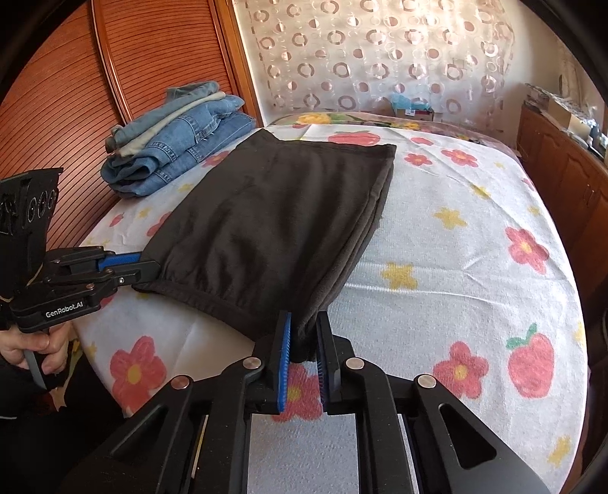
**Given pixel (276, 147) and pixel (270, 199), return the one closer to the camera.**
Going with pixel (270, 199).

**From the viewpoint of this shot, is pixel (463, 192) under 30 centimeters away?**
Yes

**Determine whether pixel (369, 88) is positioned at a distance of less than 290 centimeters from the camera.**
Yes

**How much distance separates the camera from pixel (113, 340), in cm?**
It's about 13.7 centimeters away.

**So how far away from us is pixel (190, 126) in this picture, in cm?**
About 29.4 centimeters from the camera.

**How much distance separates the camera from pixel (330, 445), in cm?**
8.9 centimeters from the camera.

